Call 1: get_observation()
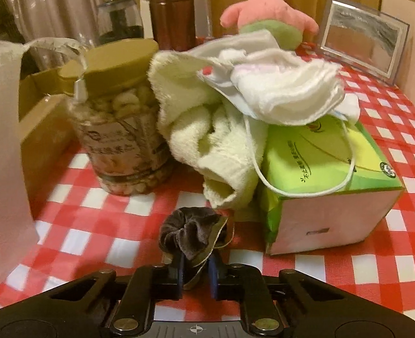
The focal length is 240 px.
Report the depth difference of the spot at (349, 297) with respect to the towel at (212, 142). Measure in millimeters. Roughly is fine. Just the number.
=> -118
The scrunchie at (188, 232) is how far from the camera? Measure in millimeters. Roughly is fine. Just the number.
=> 151
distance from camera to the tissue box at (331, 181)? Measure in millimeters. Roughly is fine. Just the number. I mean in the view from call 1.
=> 128
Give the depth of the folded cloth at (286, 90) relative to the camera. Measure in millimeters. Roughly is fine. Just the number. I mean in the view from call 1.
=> 120
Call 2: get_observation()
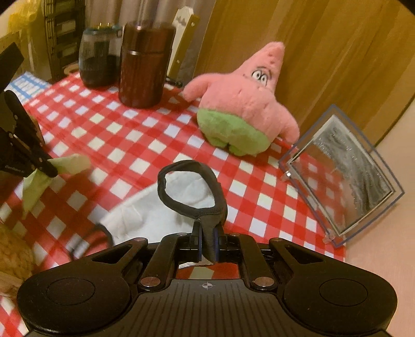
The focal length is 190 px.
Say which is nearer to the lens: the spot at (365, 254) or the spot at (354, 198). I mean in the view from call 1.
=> spot at (354, 198)
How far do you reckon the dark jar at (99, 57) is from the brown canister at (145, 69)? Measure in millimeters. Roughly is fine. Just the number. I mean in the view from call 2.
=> 170
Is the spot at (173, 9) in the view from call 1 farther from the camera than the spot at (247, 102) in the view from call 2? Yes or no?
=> yes
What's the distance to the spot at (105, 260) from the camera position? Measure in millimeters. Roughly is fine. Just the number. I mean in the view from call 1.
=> 192
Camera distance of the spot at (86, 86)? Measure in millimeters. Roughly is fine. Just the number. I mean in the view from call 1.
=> 162
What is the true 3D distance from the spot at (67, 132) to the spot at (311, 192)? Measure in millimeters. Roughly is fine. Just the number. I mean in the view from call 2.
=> 513
